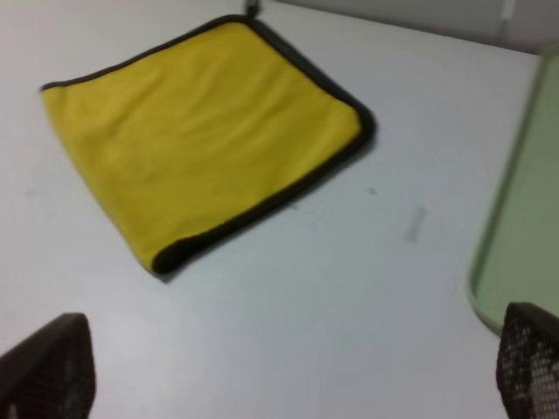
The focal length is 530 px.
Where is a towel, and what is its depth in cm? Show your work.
Location: (202, 131)
Endpoints: (90, 189), (307, 60)
Size in pixels = sqrt((307 - 90)**2 + (189 - 60)**2) = 252 px
True size ~ 25.5 cm
Depth = focal length * true size / size in pixels = 530 * 25.5 / 252 = 53.6 cm
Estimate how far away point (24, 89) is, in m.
0.59
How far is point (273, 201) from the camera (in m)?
0.46
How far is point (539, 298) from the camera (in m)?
0.40
